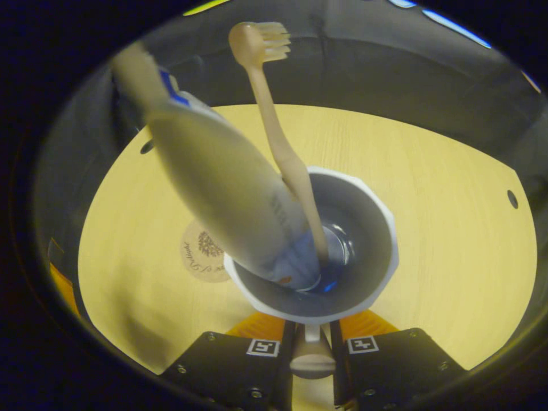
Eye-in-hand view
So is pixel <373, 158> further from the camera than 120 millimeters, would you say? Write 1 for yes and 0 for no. 1
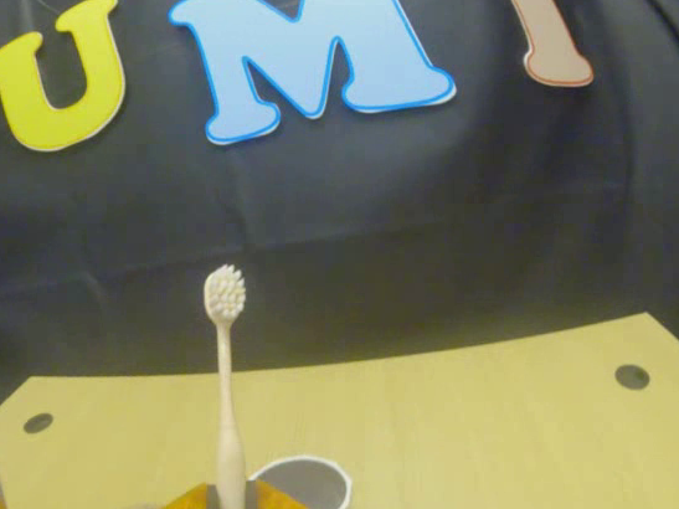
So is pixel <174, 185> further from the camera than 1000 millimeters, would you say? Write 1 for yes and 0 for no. 0
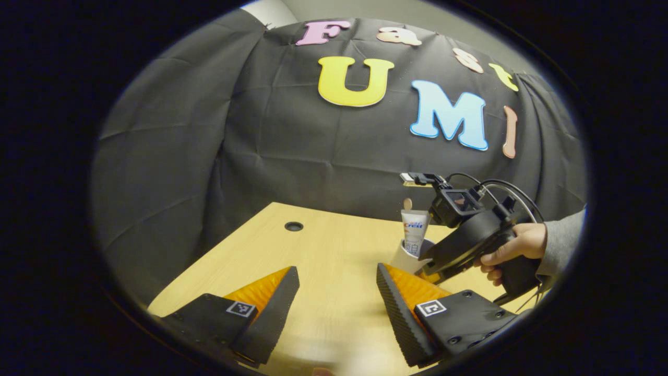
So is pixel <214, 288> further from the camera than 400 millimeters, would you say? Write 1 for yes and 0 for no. 0
